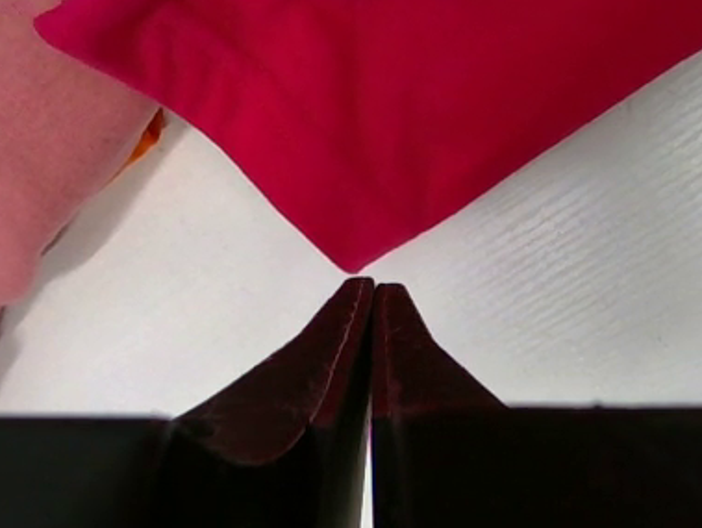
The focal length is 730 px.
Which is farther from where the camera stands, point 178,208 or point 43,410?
point 43,410

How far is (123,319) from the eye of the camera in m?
0.25

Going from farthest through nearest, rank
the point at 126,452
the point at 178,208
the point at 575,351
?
the point at 178,208, the point at 575,351, the point at 126,452

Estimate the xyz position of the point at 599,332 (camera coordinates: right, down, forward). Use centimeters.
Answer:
(6.8, 1.9, 19.5)

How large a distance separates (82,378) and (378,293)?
0.572ft

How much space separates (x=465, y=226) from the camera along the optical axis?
0.19m

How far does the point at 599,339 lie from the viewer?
0.20m

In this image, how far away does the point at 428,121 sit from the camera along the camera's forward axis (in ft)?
0.56

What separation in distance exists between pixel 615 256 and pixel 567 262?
12 mm

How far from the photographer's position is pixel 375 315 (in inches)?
4.77

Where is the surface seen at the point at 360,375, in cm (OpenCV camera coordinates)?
(0.1, 1.5, 9.8)

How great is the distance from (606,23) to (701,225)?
57 mm

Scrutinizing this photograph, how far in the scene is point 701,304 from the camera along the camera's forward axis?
0.596 ft

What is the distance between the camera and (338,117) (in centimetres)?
17.1

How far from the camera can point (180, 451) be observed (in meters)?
0.04

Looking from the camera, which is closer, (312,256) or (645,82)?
(645,82)

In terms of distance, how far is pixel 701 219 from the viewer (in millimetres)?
172

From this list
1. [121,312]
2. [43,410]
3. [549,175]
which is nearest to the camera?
[549,175]

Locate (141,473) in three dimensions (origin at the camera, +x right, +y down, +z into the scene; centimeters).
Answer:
(-0.9, 0.9, 3.4)

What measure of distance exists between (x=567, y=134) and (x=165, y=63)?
0.09 m

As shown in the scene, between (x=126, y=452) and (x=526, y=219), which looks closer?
(x=126, y=452)

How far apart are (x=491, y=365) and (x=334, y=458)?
150mm

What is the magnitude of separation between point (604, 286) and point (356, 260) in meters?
0.07
